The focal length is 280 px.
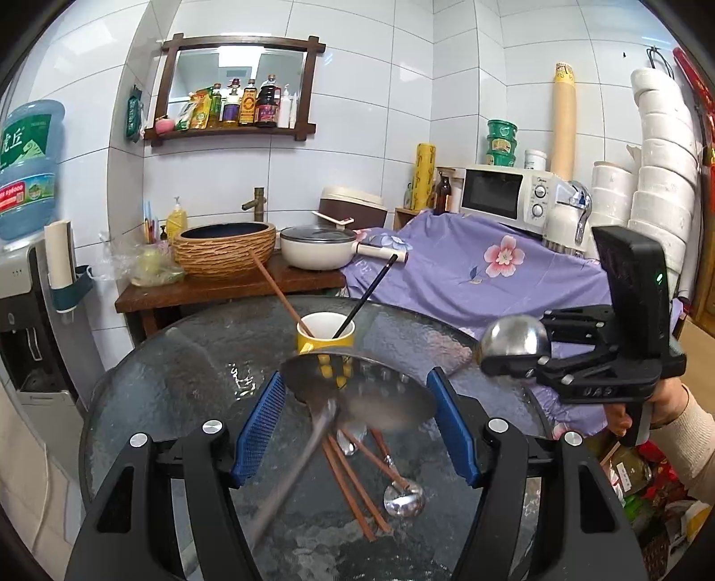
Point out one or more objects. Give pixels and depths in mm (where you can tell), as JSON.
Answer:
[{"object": "small silver spoon", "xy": [402, 498], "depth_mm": 244}, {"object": "yellow mug", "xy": [326, 341]}, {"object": "round glass table", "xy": [201, 367]}]

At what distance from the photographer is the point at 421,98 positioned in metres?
1.23

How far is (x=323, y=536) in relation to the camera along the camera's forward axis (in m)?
0.20

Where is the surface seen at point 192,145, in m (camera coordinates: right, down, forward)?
(-0.708, -0.669, 0.878)

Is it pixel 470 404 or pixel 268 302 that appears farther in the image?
pixel 268 302

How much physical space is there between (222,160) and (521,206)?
1.24m

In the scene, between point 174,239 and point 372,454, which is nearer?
point 372,454

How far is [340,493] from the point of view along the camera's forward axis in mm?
249

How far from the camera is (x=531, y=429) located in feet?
1.09

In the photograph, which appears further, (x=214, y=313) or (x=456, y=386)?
(x=214, y=313)

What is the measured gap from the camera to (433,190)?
1.26 meters

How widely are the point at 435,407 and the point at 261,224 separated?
3.471 feet

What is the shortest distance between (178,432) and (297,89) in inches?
53.09

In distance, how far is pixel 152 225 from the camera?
903 mm

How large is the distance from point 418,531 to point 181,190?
1.31 metres

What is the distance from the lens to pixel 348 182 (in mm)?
1277

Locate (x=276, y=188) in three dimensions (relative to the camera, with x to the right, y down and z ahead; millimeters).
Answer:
(-367, -512, 1138)

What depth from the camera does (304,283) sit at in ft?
2.86
